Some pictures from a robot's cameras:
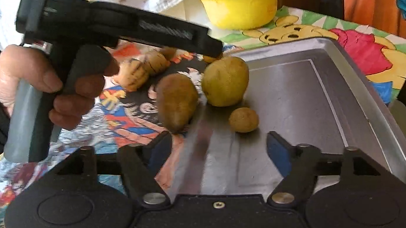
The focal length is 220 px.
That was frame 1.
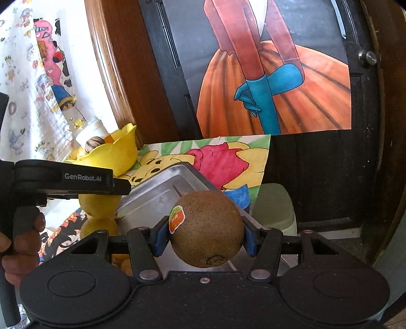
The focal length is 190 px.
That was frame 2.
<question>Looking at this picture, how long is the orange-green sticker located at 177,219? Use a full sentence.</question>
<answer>Taking its longest dimension, the orange-green sticker located at 177,219 measures about 19 millimeters.</answer>
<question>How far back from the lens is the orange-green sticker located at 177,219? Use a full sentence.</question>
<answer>The orange-green sticker located at 177,219 appears at a camera distance of 117 millimeters.</answer>
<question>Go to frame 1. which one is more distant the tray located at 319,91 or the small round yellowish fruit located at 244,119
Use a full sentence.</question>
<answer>For the tray located at 319,91 versus the small round yellowish fruit located at 244,119, the deeper object is the tray.</answer>
